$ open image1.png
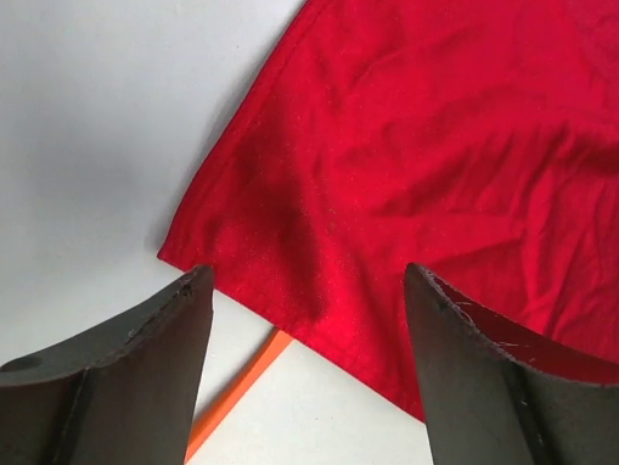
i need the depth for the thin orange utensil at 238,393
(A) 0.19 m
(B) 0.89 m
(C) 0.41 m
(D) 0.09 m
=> (A)
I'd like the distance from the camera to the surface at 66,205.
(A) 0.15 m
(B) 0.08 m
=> (A)
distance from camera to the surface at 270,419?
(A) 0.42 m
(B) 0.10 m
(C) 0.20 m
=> (C)
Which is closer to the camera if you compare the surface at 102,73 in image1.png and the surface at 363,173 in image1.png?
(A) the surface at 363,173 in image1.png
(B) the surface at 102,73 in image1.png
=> (B)
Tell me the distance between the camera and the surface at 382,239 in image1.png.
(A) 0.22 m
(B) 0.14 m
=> (A)
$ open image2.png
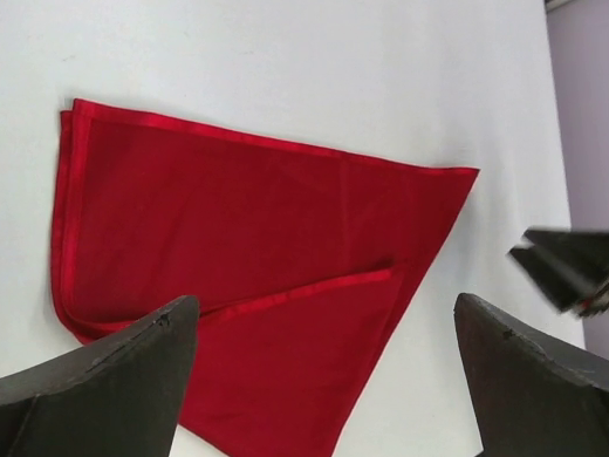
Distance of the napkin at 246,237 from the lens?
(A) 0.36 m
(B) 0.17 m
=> (A)
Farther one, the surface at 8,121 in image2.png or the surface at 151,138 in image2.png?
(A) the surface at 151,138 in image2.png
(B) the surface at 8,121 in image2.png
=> (A)
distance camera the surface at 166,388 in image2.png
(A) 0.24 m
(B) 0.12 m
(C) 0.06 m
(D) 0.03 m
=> (B)
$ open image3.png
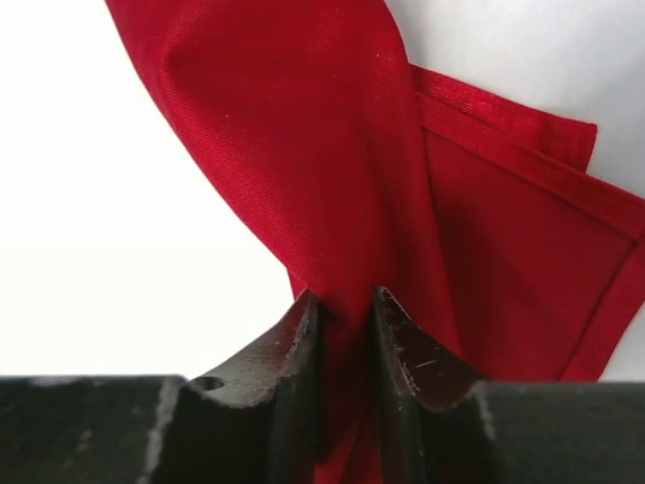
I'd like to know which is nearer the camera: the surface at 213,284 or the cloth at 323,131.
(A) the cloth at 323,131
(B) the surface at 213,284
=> (A)
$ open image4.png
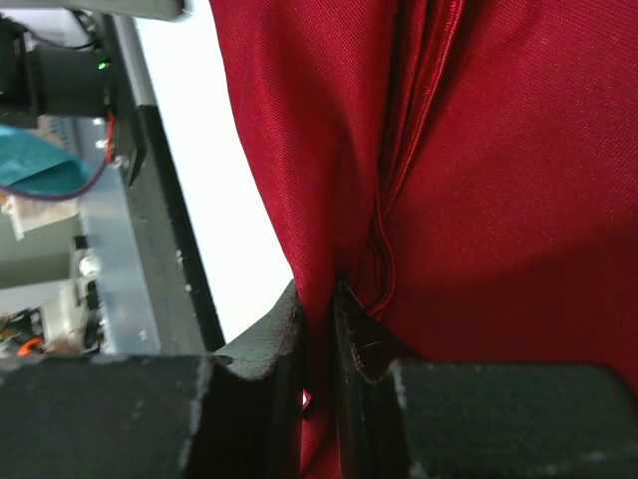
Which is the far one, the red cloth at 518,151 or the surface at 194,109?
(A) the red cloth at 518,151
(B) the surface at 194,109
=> (B)
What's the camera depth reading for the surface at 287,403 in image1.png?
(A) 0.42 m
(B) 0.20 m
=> (B)
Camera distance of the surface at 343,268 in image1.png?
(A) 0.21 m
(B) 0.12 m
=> (A)
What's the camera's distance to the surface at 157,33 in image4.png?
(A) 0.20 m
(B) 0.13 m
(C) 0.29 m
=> (C)
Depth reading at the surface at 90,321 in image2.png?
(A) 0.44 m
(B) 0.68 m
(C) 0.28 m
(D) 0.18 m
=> (C)
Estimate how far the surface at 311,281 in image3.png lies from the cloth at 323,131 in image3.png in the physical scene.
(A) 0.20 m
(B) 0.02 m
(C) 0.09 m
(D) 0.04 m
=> (D)
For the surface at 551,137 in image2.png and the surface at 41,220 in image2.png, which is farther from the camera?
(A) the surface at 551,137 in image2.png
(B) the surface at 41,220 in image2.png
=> (A)
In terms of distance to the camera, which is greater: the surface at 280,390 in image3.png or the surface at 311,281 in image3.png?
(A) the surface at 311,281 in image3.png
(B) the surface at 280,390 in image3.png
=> (A)
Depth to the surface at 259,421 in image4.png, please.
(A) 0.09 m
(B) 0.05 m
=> (B)
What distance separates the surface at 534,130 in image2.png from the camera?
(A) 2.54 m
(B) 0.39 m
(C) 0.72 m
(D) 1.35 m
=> (C)
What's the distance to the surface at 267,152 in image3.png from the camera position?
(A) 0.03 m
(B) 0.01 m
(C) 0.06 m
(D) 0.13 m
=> (D)
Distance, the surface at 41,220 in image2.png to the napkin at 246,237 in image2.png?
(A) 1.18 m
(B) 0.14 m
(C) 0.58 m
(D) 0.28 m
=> (B)
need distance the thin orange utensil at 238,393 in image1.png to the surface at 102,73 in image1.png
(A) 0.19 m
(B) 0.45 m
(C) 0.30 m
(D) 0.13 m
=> (D)
